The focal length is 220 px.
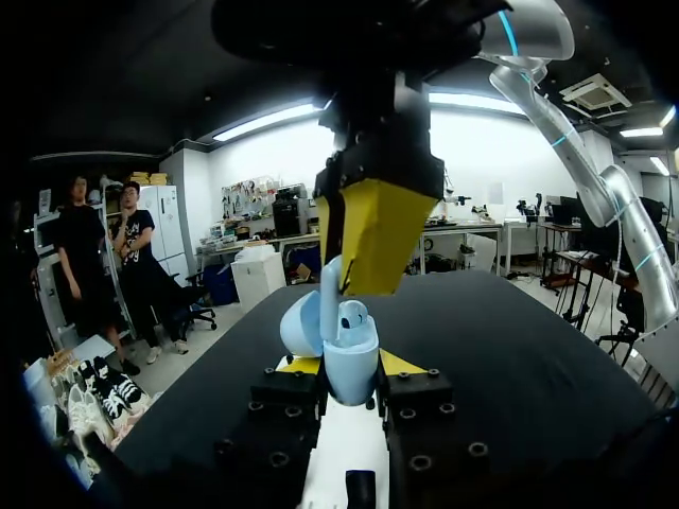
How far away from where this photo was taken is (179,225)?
268.5 cm

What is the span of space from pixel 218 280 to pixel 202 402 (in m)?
2.890

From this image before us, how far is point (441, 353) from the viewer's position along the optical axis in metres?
0.299

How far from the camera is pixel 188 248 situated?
9.129ft

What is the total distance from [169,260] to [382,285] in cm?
354.6

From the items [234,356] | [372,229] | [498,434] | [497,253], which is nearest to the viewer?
[372,229]

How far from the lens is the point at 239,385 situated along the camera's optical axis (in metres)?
0.260

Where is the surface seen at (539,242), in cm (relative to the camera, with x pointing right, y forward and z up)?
(297.8, 269.5, 40.0)

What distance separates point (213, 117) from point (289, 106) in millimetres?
1388

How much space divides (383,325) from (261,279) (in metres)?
1.971

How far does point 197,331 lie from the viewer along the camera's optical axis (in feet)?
6.404

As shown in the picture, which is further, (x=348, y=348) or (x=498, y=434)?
(x=498, y=434)

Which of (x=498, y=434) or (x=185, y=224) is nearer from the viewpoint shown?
(x=498, y=434)

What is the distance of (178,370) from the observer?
1.262 m

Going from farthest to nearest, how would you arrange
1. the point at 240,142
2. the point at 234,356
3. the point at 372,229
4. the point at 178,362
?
1. the point at 240,142
2. the point at 178,362
3. the point at 234,356
4. the point at 372,229

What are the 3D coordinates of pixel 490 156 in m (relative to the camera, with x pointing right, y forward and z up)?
(1.990, 2.551, 1.625)

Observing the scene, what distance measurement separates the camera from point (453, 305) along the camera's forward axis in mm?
441

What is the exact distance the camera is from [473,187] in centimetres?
267.5

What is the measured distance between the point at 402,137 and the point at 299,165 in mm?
3378

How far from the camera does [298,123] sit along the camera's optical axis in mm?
2845

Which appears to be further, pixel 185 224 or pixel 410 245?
pixel 185 224

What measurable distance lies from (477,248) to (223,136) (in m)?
3.969

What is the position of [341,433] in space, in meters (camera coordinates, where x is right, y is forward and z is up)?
(-0.014, 0.179, -0.167)
